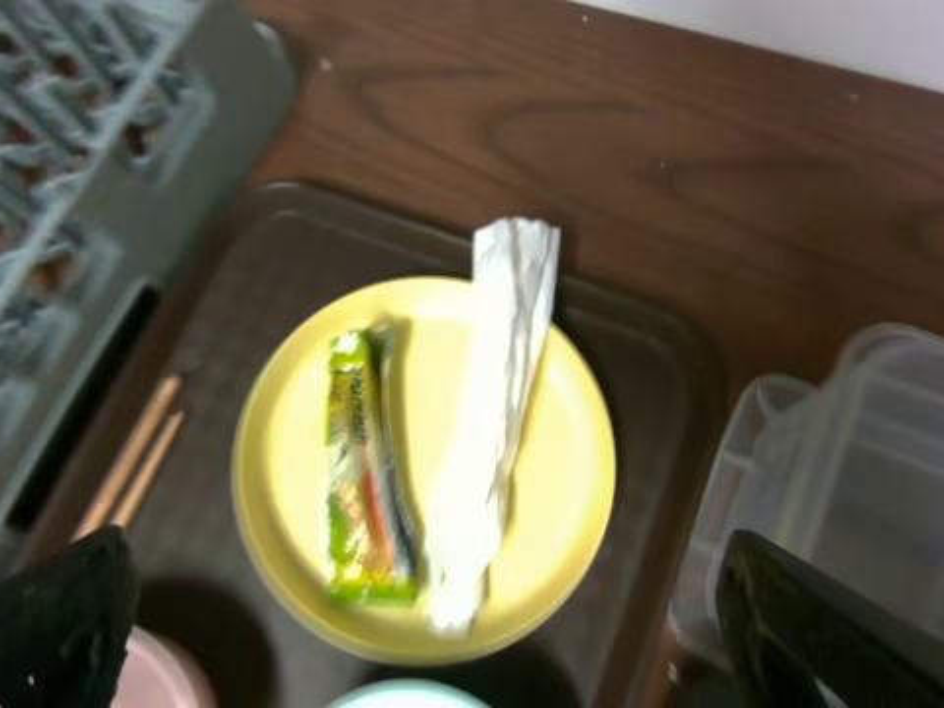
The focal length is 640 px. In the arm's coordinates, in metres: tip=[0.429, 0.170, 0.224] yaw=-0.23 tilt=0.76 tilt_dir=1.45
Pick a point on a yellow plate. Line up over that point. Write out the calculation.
Yellow plate: pixel (425, 463)
Spot straight below the gripper: (465, 571)
Gap right in the image ≈ -0.021 m
Gap up in the image ≈ 0.053 m
Image right, in the arm's axes = (cos(yaw), sin(yaw)) = (cos(-0.23), sin(-0.23)) = (0.974, -0.228)
Image up, in the arm's axes = (-sin(yaw), cos(yaw)) = (0.228, 0.974)
Move = gap right · image right + gap up · image up = -0.021 · (0.974, -0.228) + 0.053 · (0.228, 0.974) = (-0.008, 0.056) m
Goal = tip + move = (0.429, 0.170) + (-0.008, 0.056) = (0.421, 0.226) m
Distance to move = √((-0.008)² + 0.056²) = 0.057 m
Lined up already (within 0.02 m)? 0.057 ≥ 0.02, so no
